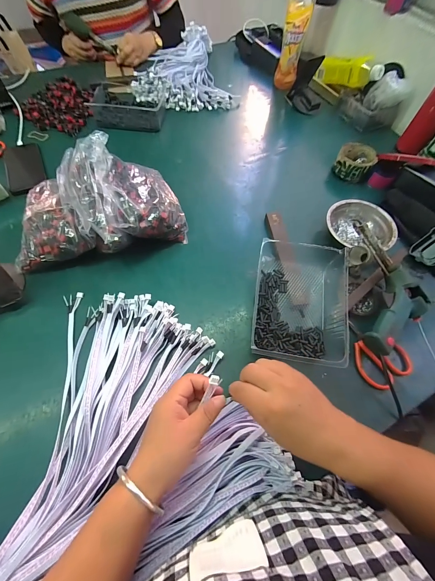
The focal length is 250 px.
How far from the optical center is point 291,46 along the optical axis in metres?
0.66

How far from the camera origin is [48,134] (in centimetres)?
60.3

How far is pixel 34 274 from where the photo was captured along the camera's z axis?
433 millimetres

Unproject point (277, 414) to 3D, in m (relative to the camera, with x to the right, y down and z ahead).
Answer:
(0.057, 0.117, 0.234)

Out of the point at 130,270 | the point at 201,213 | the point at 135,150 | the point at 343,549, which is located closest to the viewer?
the point at 343,549

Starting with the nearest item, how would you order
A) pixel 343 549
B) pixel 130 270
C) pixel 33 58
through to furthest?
pixel 343 549 < pixel 130 270 < pixel 33 58

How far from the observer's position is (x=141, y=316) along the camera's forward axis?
387 mm

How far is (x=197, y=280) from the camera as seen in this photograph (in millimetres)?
453

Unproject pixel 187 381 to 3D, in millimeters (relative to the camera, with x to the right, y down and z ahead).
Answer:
(-33, 103, 279)

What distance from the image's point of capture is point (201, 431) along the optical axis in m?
0.26

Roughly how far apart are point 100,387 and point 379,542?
322 millimetres

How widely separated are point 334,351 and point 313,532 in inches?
9.00

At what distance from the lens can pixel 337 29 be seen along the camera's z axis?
0.69 meters

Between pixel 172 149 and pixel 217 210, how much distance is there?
22.0 centimetres

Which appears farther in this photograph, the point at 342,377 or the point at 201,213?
the point at 201,213

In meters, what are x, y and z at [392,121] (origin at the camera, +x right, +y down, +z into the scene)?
(0.458, -0.442, 0.651)

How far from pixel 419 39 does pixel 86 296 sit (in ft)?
2.93

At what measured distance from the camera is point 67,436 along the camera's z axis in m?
0.31

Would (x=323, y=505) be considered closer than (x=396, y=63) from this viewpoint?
Yes

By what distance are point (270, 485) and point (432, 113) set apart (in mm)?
770

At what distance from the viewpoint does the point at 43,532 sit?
0.26 m

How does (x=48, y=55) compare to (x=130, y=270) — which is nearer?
(x=130, y=270)

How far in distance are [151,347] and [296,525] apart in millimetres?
258
